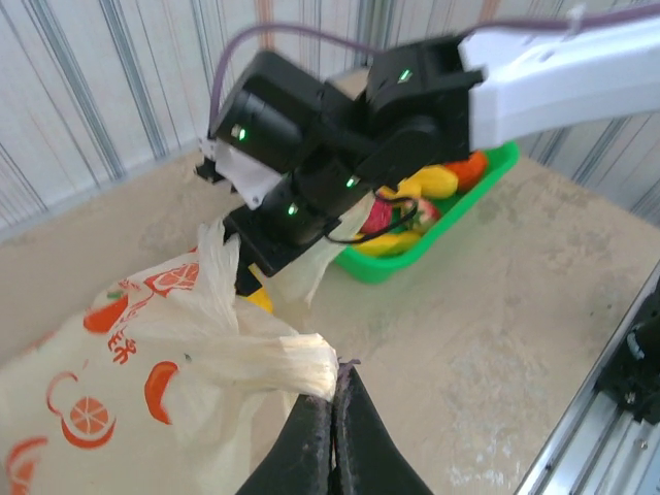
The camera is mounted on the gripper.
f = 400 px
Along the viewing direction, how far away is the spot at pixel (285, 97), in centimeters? The spot at pixel (285, 97) sits about 25.4 centimeters away.
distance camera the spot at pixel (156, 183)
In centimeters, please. Around 68.4 centimeters.
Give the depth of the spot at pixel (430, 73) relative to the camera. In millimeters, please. It's roughly 243 millimeters from the lens.
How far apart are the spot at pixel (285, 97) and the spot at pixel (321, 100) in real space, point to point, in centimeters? My estimate is 2.7 centimeters.
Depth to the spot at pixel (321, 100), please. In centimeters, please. Close to 26.8 centimeters.
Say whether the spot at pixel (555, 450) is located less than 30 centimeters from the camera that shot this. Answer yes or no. no
